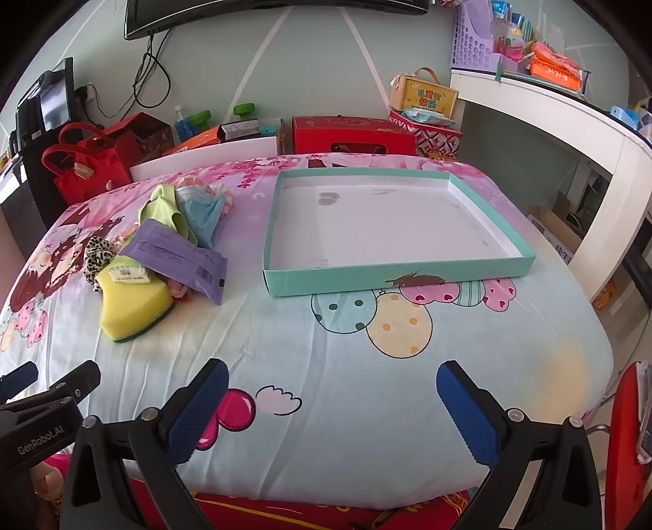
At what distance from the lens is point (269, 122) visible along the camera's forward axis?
0.689 metres

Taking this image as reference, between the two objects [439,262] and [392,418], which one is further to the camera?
[439,262]

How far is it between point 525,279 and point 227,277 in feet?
1.104

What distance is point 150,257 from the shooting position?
0.165 m

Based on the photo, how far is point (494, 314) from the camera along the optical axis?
0.659 ft

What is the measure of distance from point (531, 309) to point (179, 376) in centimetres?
33.6

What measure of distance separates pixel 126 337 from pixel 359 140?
0.634 metres

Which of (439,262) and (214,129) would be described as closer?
(439,262)

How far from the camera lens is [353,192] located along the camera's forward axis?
351 millimetres

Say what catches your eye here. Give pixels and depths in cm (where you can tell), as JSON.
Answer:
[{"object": "light green cloth", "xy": [162, 210], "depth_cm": 20.7}, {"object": "yellow sponge", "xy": [135, 304], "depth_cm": 16.6}, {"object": "white desk", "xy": [571, 122]}, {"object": "purple basket", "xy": [472, 41]}, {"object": "black-and-white scrunchie", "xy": [95, 254]}, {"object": "shallow teal box lid", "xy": [390, 275], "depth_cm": 20.8}]

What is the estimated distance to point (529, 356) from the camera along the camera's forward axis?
0.551 feet

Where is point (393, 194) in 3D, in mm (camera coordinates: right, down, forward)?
(95, -141, 352)

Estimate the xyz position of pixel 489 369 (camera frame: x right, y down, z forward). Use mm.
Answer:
(127, 65, 164)

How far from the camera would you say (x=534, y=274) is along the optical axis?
243 millimetres

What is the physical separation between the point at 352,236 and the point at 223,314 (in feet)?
0.518

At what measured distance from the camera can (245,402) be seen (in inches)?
5.86

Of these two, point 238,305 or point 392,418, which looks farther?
point 238,305

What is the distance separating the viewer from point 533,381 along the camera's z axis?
151 millimetres
